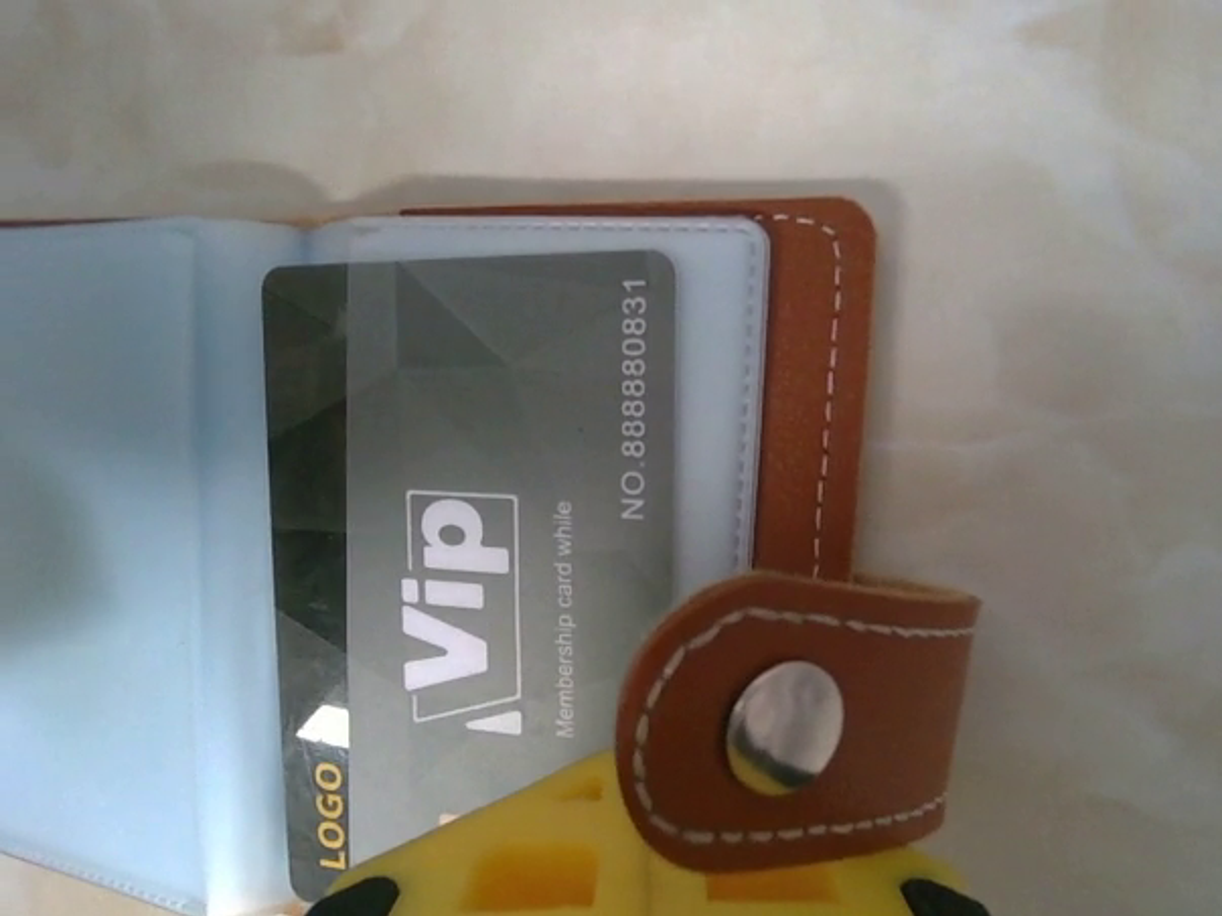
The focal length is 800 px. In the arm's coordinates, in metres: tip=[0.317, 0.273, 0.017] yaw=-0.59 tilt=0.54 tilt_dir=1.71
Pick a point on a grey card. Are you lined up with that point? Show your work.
Grey card: at (479, 406)
Spot straight below the gripper: (674, 769)
Gap right in the image ≈ -0.019 m
Gap up in the image ≈ 0.045 m
Image right, in the arm's axes = (cos(yaw), sin(yaw)) = (cos(-0.59), sin(-0.59)) = (0.831, -0.556)
Image up, in the arm's axes = (-sin(yaw), cos(yaw)) = (0.556, 0.831)
Move = gap right × image right + gap up × image up = -0.019 × (0.831, -0.556) + 0.045 × (0.556, 0.831) = (0.009, 0.048) m
Goal = tip + move = (0.317, 0.273) + (0.009, 0.048) = (0.326, 0.321) m
Length of the move = √(0.009² + 0.048²) = 0.049 m
Lined up (within 0.02 m)? 0.049 ≥ 0.02, so no
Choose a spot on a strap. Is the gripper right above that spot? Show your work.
Strap: at (894, 639)
Spot straight below the gripper: (674, 769)
Gap right in the image ≈ 0.028 m
Gap up in the image ≈ 0.025 m
Image right, in the arm's axes = (cos(yaw), sin(yaw)) = (cos(-0.59), sin(-0.59)) = (0.831, -0.556)
Image up, in the arm's axes = (-sin(yaw), cos(yaw)) = (0.556, 0.831)
Move = gap right × image right + gap up × image up = 0.028 × (0.831, -0.556) + 0.025 × (0.556, 0.831) = (0.037, 0.005) m
Goal = tip + move = (0.317, 0.273) + (0.037, 0.005) = (0.354, 0.278) m
Length of the move = √(0.037² + 0.005²) = 0.037 m
Lined up (within 0.02 m)? 0.037 ≥ 0.02, so no
